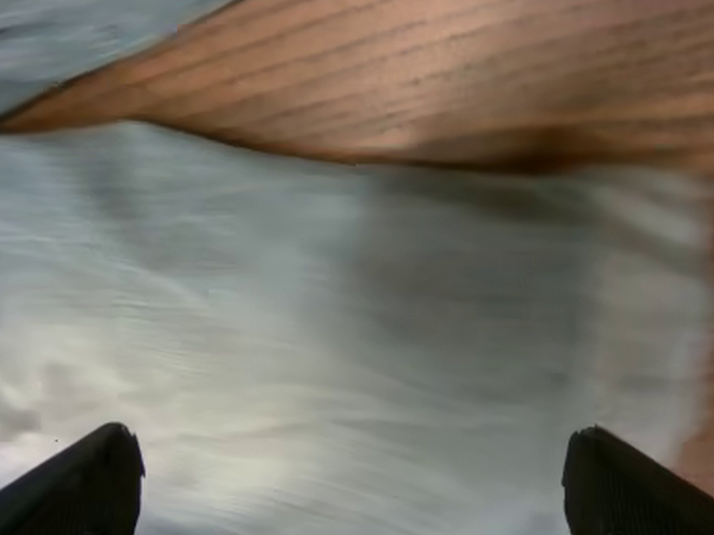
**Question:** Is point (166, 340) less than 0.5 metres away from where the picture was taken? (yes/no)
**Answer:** yes

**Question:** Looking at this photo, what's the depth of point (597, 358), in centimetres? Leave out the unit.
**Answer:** 21.6

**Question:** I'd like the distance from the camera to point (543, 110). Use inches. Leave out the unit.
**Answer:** 7.6

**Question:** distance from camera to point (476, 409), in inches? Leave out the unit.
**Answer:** 9.2

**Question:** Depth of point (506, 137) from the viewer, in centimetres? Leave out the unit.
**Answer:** 19.8

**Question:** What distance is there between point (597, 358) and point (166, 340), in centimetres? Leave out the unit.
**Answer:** 17.0

